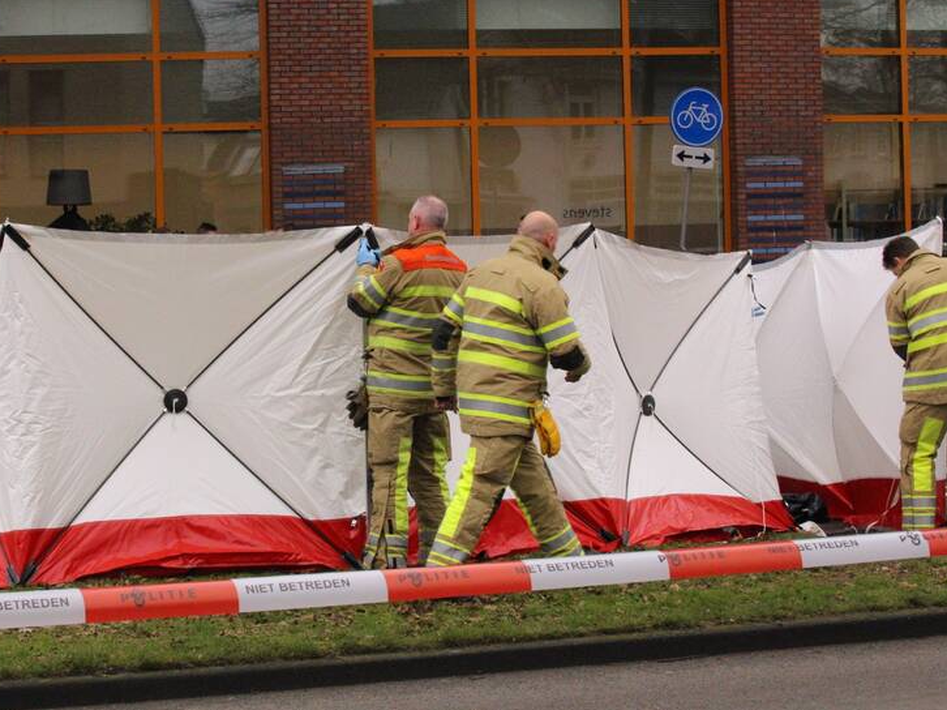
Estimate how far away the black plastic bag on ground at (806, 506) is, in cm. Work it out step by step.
Edge pixels: (786, 507), (827, 507)
Actual size: about 27.6 cm
Size in pixels = 827 - 786 = 41 px
Focal length: about 1670 px
Depth = focal length * actual size / size in pixels = 1670 * 27.6 / 41 = 1124.2 cm
